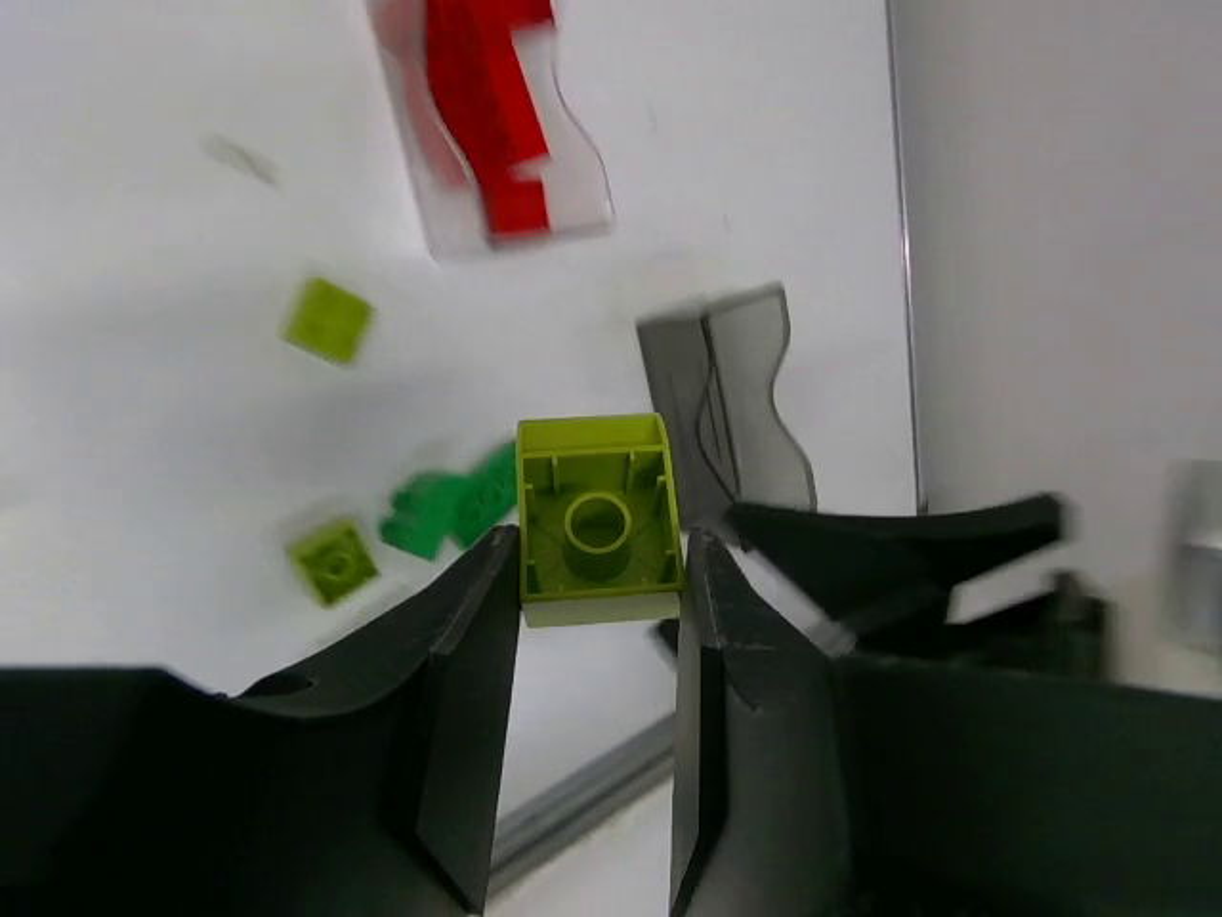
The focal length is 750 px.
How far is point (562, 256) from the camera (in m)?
0.453
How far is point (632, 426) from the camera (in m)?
0.161
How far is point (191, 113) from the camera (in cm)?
32.4
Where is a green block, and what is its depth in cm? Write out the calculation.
Location: (329, 323)
Opposite edges: (315, 355), (343, 290)
Span in pixels = √((343 - 315)² + (355 - 290)²) = 71 px
Physical span ≈ 3.3 cm
Distance = focal length × physical span / span in pixels = 750 × 3.3 / 71 = 34.9 cm
